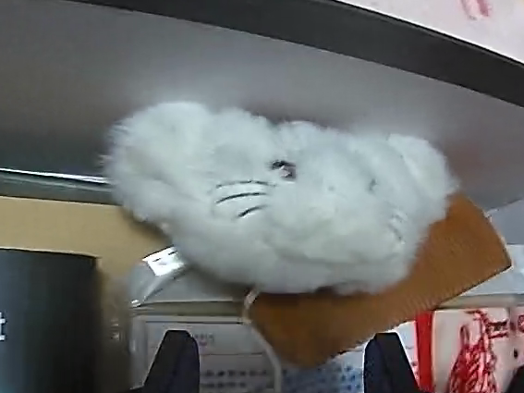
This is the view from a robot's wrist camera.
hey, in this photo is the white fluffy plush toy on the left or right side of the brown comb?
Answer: Left
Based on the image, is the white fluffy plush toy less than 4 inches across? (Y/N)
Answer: Y
